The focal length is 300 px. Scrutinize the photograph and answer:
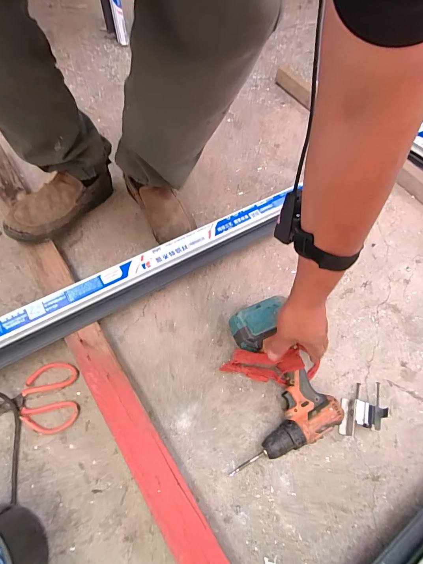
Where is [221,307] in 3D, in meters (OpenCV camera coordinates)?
(0.020, 0.053, 0.619)

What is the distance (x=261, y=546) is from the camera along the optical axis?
0.477m

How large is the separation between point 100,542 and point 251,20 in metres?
0.753

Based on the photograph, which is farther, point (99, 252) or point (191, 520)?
point (99, 252)

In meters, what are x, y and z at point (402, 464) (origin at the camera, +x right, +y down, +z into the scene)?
(0.342, 0.327, 0.531)

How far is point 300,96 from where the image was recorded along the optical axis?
988 millimetres

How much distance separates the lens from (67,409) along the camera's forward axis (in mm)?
536

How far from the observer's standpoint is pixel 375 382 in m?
0.570

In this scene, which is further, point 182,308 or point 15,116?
point 182,308

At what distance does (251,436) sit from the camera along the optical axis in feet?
1.728

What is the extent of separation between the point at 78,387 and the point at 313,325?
43.4 centimetres

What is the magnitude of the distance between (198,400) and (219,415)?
0.047 metres

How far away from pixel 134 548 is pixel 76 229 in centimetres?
61.7

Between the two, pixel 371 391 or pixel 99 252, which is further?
pixel 99 252

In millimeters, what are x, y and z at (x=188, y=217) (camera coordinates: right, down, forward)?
(-51, -143, 658)

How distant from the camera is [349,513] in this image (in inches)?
19.71

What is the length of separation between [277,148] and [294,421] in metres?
0.714

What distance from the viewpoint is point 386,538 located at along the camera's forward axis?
1.603 ft

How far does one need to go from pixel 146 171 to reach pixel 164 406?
0.442m

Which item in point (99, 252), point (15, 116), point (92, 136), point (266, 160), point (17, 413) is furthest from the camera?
point (266, 160)

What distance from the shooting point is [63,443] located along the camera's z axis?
0.515 metres

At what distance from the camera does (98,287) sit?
0.526m

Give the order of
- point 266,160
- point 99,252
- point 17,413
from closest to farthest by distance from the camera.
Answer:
1. point 17,413
2. point 99,252
3. point 266,160
